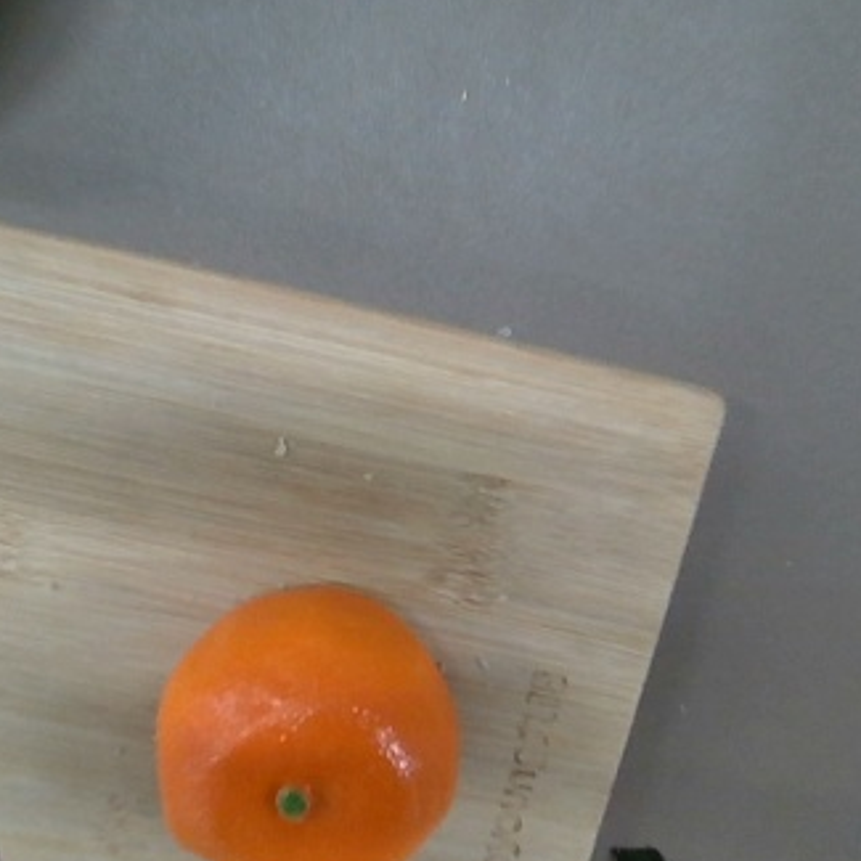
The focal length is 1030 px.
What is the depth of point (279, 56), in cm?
25.8
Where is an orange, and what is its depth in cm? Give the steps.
Pixel: (305, 721)
Edge pixels: (157, 743), (459, 743)
Apparent size = 459 − 157 = 302 px
Physical size ≈ 7.1 cm
Distance = focal length × physical size / apparent size = 1030 × 7.1 / 302 = 24.2 cm
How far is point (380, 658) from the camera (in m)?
0.239
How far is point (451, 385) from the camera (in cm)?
26.3
